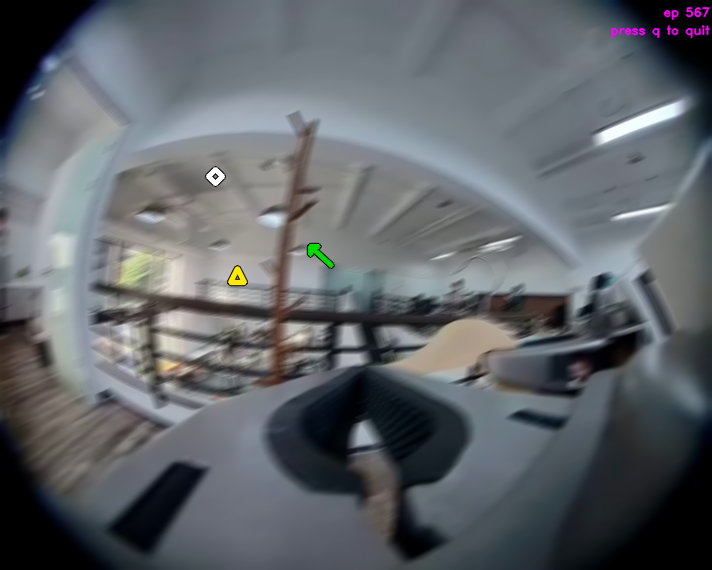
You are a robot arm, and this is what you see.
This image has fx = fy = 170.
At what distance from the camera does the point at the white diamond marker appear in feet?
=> 9.4 feet
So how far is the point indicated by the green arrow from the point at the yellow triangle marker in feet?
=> 10.3 feet
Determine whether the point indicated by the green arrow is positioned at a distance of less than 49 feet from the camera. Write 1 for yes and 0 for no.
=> 1
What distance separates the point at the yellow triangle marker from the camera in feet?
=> 18.9 feet
